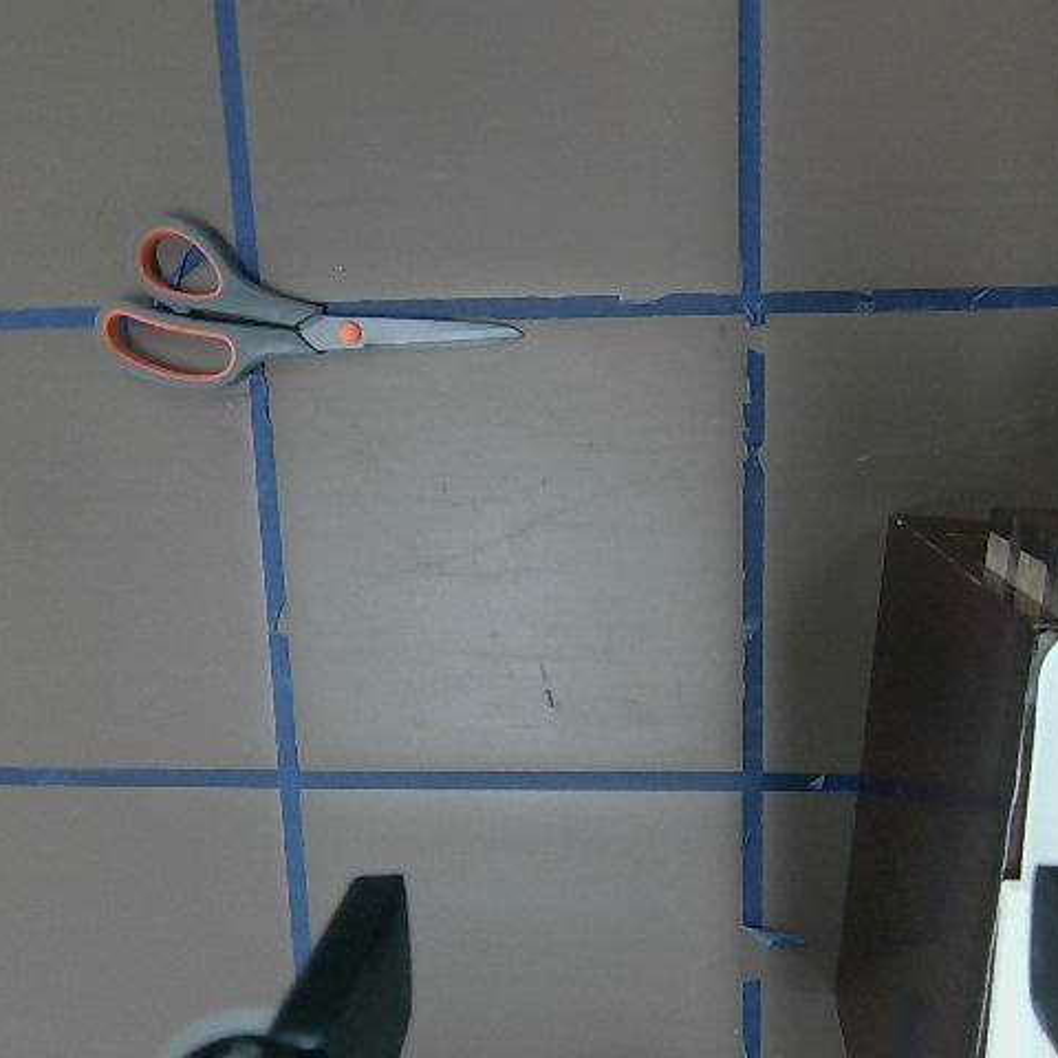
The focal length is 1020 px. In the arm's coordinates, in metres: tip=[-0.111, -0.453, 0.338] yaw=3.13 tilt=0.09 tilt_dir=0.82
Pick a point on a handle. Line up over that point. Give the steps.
Handle: at (239, 298)
Spot straight below the gripper: (701, 529)
Error right in the picture ≈ -0.219 m
Error up in the picture ≈ 0.112 m
Picture right, in the arm's axes = (cos(yaw), sin(yaw)) = (cos(3.13), sin(3.13)) = (-1.000, 0.012)
Picture up, in the arm's axes = (-sin(yaw), cos(yaw)) = (-0.012, -1.000)
Move = error right * picture right + error up * picture up = -0.219 * (-1.000, 0.012) + 0.112 * (-0.012, -1.000) = (0.218, -0.115) m
New position = tip + move = (-0.111, -0.453) + (0.218, -0.115) = (0.107, -0.568) m
Length of the move = sqrt(0.218^2 + (-0.115)^2) = 0.246 m
Lined up before the move (within 0.02 m)? 0.246 >= 0.02, so no
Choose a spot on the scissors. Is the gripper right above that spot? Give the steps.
Scissors: at (203, 340)
Spot straight below the gripper: (701, 529)
Error right in the picture ≈ -0.241 m
Error up in the picture ≈ 0.093 m
Picture right, in the arm's axes = (cos(yaw), sin(yaw)) = (cos(3.13), sin(3.13)) = (-1.000, 0.012)
Picture up, in the arm's axes = (-sin(yaw), cos(yaw)) = (-0.012, -1.000)
Move = error right * picture right + error up * picture up = -0.241 * (-1.000, 0.012) + 0.093 * (-0.012, -1.000) = (0.240, -0.096) m
New position = tip + move = (-0.111, -0.453) + (0.240, -0.096) = (0.129, -0.549) m
Length of the move = sqrt(0.240^2 + (-0.096)^2) = 0.258 m
Lined up (within 0.02 m)? 0.258 >= 0.02, so no
